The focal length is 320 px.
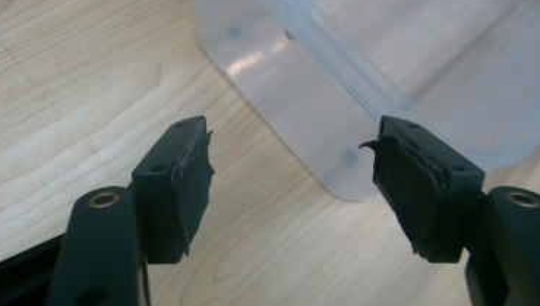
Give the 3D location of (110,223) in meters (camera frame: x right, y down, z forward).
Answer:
(-0.033, 0.014, 0.065)

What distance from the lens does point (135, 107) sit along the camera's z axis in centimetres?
19.9

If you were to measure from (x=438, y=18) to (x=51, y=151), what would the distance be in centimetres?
30.6

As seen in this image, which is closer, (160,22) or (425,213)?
(425,213)

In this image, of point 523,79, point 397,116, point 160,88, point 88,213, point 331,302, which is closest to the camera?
point 88,213

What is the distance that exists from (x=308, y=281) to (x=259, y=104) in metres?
0.114

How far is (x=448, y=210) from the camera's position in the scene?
7.5 centimetres

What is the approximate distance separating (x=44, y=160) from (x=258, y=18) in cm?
14.5

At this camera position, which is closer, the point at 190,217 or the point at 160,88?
the point at 190,217

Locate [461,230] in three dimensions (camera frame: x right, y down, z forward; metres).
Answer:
(0.046, 0.019, 0.077)

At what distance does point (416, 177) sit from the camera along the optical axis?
0.082 meters

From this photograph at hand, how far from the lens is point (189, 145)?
89mm

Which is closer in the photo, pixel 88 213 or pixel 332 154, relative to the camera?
pixel 88 213

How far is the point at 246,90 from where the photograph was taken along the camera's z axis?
8.46 inches

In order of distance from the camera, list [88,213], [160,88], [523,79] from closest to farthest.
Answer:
[88,213]
[160,88]
[523,79]

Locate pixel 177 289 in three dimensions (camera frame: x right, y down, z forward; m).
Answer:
(-0.049, 0.073, 0.172)

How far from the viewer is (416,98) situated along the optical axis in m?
0.238

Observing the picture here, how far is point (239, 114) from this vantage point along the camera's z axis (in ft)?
0.687

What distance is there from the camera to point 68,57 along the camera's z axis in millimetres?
201

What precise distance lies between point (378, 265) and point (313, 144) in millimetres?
85

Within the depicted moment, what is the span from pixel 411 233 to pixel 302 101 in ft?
0.480

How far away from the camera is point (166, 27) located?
220 millimetres

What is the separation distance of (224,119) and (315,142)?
6.2cm
